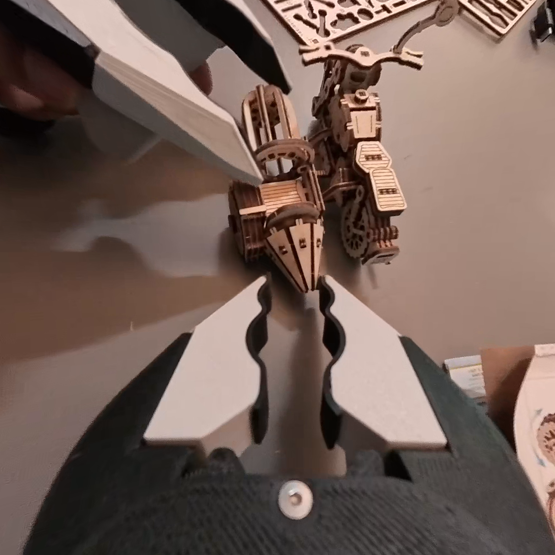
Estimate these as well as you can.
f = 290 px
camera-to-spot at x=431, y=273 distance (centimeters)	17.9
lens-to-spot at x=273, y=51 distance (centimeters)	15.4
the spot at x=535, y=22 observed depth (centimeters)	26.9
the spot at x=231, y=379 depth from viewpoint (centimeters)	7.6
